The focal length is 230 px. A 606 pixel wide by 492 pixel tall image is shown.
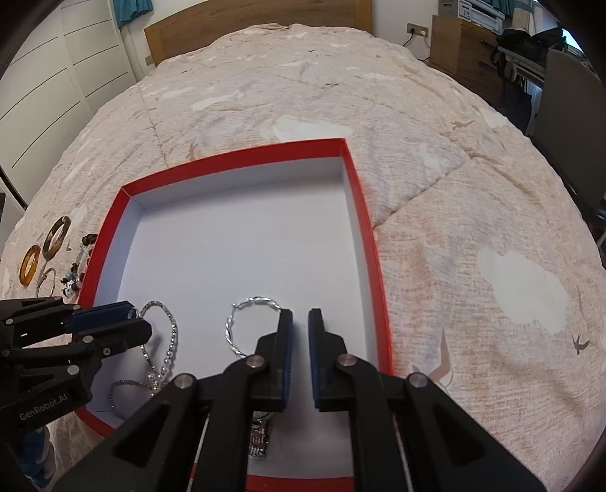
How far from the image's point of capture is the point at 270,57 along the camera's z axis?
577 mm

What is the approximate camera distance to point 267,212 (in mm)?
173

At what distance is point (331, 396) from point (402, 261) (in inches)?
3.87

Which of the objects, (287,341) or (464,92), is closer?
(287,341)

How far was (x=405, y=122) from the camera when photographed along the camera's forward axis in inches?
9.31

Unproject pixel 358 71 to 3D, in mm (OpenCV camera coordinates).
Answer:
(140, -436, 411)

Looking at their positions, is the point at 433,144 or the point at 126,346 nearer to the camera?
the point at 126,346

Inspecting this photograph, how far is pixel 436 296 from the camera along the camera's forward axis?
11.7 cm

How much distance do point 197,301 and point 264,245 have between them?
0.06m

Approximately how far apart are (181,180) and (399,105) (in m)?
0.31

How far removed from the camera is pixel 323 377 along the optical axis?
0.241 feet

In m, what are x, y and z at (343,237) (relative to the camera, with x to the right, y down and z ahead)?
(0.030, -0.012, 0.157)

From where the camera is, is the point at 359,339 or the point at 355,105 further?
the point at 355,105

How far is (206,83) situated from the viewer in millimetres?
468

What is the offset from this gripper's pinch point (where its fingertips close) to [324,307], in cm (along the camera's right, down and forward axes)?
(1.4, -0.6, 0.5)

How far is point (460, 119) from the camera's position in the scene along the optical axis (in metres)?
0.24

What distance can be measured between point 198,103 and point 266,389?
0.50m

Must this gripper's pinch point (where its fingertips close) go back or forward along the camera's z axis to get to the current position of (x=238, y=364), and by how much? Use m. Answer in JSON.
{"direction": "back", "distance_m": 0.054}

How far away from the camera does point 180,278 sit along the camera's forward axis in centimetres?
15.1

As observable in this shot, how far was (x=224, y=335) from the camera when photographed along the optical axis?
0.13m

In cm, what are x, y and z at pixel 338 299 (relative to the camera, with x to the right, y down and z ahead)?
(2.3, 2.6, 13.6)

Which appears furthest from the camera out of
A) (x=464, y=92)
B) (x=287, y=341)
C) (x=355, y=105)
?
(x=464, y=92)

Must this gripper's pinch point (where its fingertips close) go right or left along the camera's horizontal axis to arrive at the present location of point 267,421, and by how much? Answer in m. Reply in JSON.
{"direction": "left", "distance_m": 0.018}

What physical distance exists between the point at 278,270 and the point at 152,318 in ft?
0.32

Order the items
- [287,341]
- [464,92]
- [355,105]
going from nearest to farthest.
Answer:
[287,341], [355,105], [464,92]

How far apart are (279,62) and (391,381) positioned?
77.0cm

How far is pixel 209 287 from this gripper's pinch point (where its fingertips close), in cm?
6.5
